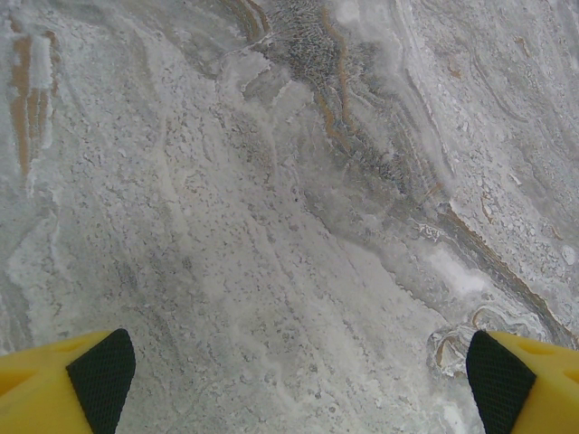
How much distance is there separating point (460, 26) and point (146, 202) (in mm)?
193

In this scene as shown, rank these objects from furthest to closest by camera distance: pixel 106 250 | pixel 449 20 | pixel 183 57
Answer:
pixel 449 20, pixel 183 57, pixel 106 250

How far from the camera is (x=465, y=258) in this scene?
17.2 cm

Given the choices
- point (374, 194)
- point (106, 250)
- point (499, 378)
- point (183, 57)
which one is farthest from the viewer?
point (374, 194)

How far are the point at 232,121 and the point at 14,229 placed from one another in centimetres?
8.3

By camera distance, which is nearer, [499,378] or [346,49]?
[499,378]

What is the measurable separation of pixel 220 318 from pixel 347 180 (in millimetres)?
78

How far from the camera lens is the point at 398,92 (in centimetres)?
17.4

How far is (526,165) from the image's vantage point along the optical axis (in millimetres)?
197

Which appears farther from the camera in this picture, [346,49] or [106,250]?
[346,49]

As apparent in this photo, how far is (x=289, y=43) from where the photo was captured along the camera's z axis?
6.20 inches

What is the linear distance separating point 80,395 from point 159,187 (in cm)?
7.4

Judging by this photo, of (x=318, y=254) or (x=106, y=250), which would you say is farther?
(x=318, y=254)

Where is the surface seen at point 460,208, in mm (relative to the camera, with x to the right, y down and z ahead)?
(83, -5, 176)

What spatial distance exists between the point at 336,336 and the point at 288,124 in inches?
3.54

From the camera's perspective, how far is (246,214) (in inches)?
5.44

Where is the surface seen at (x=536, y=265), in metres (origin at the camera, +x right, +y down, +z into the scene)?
(0.130, 0.026, 0.187)

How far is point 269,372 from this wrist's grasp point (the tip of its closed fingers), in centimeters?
4.6

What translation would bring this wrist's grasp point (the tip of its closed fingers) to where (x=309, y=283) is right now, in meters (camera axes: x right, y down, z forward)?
(0.005, -0.009, 0.049)

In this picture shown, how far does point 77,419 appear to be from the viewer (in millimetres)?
72

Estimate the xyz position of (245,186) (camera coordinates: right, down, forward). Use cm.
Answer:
(-1.9, -1.2, 14.0)

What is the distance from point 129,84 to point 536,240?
21.0cm

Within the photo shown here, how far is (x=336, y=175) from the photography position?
15.5cm

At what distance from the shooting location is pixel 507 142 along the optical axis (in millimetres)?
195

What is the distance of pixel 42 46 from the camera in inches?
4.85

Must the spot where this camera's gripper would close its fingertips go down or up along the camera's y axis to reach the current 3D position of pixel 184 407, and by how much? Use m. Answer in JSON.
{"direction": "down", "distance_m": 0.030}

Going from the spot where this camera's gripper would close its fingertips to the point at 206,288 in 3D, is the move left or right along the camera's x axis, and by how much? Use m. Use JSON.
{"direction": "left", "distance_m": 0.033}
